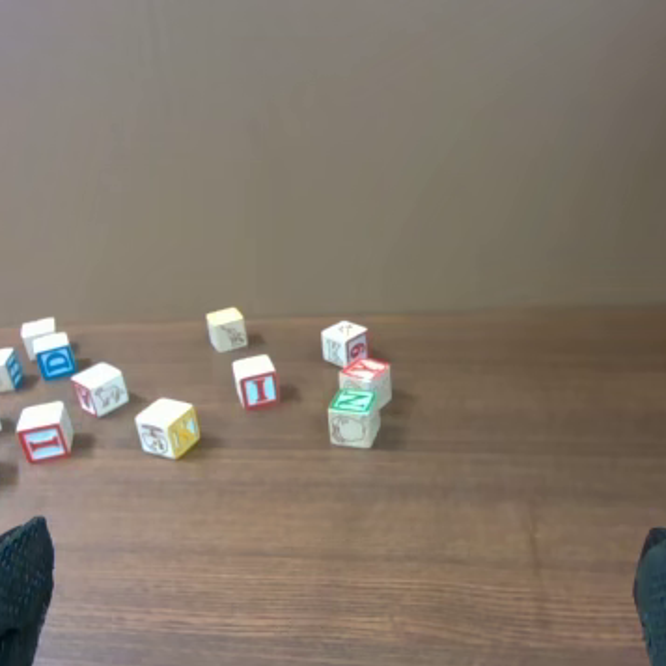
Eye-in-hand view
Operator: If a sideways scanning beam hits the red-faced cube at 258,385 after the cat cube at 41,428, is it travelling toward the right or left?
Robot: right
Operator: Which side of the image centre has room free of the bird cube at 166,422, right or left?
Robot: right
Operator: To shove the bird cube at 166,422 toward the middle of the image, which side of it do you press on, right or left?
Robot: left
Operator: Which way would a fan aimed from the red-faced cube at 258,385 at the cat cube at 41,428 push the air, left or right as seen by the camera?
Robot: left
